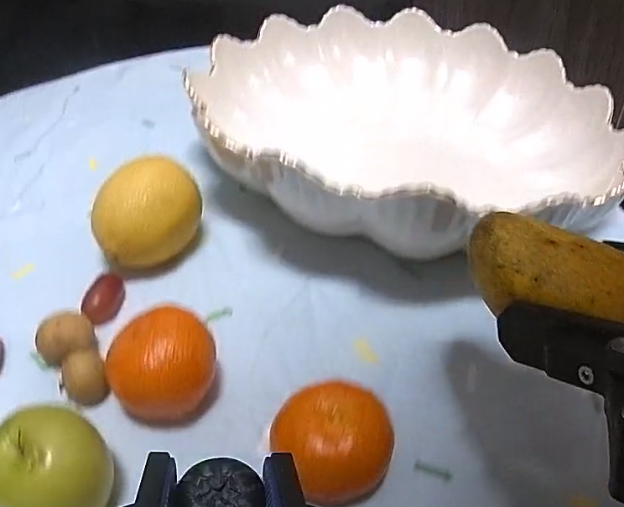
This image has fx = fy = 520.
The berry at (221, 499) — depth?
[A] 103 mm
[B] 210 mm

A

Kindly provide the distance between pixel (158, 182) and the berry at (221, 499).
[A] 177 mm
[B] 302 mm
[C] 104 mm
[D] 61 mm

A

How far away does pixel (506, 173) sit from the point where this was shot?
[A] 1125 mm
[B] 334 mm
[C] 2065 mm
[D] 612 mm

B

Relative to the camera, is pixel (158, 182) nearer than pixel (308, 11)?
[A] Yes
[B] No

A

